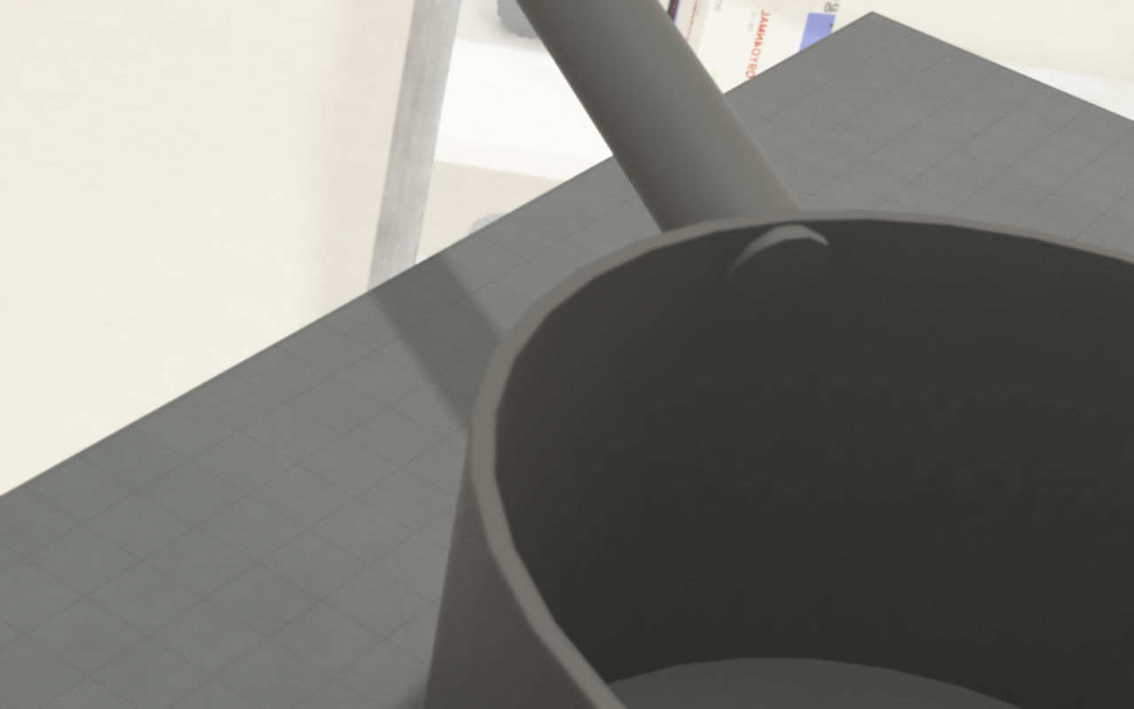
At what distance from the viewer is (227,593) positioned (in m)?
0.407

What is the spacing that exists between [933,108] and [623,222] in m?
0.134

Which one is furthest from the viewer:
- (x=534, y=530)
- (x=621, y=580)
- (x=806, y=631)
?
(x=806, y=631)

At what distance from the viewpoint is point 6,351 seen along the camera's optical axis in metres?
2.057

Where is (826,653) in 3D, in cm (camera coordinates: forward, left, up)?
(41.5, -4.7, -5.5)

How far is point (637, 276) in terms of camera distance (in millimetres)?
345

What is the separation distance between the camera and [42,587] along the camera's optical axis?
399 millimetres

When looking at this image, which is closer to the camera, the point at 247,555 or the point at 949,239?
the point at 949,239

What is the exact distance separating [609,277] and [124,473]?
134 millimetres

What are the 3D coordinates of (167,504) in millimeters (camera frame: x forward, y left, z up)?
(425, 75, -28)

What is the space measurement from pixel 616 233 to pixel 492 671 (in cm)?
27.9

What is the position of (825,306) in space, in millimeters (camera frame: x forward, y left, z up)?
(374, -43, 8)

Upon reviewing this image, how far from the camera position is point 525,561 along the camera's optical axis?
0.356 metres

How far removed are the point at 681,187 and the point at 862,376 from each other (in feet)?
0.150

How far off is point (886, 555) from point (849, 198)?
0.198m

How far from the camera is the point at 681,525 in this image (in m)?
0.387

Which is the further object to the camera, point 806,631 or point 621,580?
point 806,631

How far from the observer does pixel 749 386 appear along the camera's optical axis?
0.377 m

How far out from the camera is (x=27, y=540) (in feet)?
1.341

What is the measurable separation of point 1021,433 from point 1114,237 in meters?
0.221

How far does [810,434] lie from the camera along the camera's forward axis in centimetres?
38.8

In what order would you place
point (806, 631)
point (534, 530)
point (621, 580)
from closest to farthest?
point (534, 530) → point (621, 580) → point (806, 631)

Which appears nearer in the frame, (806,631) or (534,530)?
(534,530)
